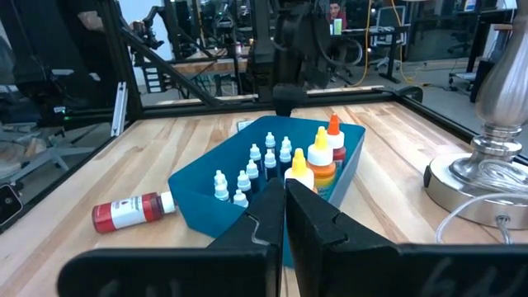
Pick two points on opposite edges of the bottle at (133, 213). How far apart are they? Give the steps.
True size: about 3.1 cm
Edges: (130, 198), (136, 223)
Size in the image = sqrt((136 - 130)^2 + (223 - 198)^2) = 26 px
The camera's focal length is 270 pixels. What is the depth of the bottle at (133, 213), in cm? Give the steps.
Distance = focal length * true size / size in the image = 270 * 3.1 / 26 = 32.2 cm
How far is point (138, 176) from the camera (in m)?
0.451
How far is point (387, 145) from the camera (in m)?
0.500
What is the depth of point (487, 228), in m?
0.298
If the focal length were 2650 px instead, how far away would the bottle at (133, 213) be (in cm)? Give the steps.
Distance = focal length * true size / size in the image = 2650 * 3.1 / 26 = 316.0 cm
